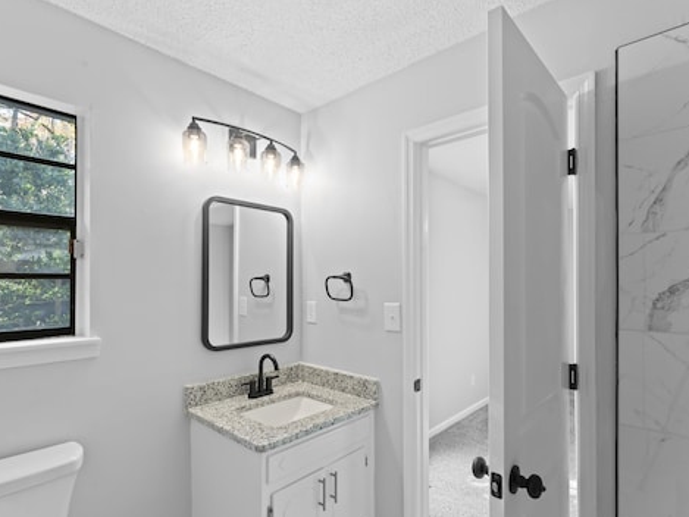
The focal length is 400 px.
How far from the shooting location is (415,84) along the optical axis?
190 cm

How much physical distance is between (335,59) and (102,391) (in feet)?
5.65

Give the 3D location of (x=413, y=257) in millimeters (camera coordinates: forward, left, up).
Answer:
(1873, -315, -1)

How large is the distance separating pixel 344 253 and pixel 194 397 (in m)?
1.01

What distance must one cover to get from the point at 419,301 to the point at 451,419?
7.93 ft

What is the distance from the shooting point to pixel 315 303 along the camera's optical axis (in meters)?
2.24

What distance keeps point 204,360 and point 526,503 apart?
139 centimetres

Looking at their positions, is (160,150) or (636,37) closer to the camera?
(636,37)

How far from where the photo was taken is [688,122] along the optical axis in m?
1.25

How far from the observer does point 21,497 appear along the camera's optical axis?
3.82 ft

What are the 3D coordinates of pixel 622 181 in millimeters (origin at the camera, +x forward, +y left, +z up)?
(1345, -888, 244)

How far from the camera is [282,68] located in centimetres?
190

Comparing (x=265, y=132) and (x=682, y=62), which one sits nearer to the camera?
(x=682, y=62)

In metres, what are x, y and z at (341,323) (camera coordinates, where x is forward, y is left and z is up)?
(2.11, 0.02, -0.35)

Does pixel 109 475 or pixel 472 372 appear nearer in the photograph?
pixel 109 475

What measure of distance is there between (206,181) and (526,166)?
4.54 ft

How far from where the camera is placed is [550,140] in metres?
1.26

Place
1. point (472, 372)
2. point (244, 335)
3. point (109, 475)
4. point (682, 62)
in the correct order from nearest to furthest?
point (682, 62), point (109, 475), point (244, 335), point (472, 372)

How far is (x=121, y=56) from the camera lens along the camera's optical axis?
1615mm

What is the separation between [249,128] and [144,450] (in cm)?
159

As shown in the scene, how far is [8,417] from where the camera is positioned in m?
1.26

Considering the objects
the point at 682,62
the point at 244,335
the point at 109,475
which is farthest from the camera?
the point at 244,335

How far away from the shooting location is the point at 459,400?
154 inches
